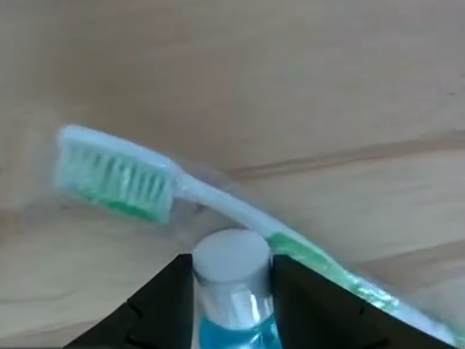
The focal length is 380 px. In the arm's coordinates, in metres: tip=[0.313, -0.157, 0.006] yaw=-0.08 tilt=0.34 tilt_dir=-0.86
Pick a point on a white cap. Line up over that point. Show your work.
White cap: pixel (231, 257)
Where the gripper would land: (230, 267)
Error right in the image: about -0.002 m
Error up in the image: about 0.007 m
Image right, in the arm's axes = (cos(yaw), sin(yaw)) = (cos(-0.08), sin(-0.08)) = (0.997, -0.080)
Image up, in the arm's axes = (-sin(yaw), cos(yaw)) = (0.080, 0.997)
Move = error right * image right + error up * image up = -0.002 * (0.997, -0.080) + 0.007 * (0.080, 0.997) = (-0.001, 0.007) m
Target = tip + move = (0.313, -0.157) + (-0.001, 0.007) = (0.312, -0.150) m
Distance to move = sqrt((-0.001)^2 + 0.007^2) = 0.007 m
Lined up already (within 0.02 m)? 0.007 < 0.02, so yes
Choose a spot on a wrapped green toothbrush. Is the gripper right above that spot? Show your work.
Wrapped green toothbrush: pixel (170, 189)
Where the gripper would land: (230, 267)
Error right in the image: about -0.015 m
Error up in the image: about 0.024 m
Image right, in the arm's axes = (cos(yaw), sin(yaw)) = (cos(-0.08), sin(-0.08)) = (0.997, -0.080)
Image up, in the arm's axes = (-sin(yaw), cos(yaw)) = (0.080, 0.997)
Move = error right * image right + error up * image up = -0.015 * (0.997, -0.080) + 0.024 * (0.080, 0.997) = (-0.013, 0.025) m
Target = tip + move = (0.313, -0.157) + (-0.013, 0.025) = (0.300, -0.132) m
Distance to move = sqrt((-0.013)^2 + 0.025^2) = 0.028 m
Lined up (within 0.02 m)? 0.028 >= 0.02, so no
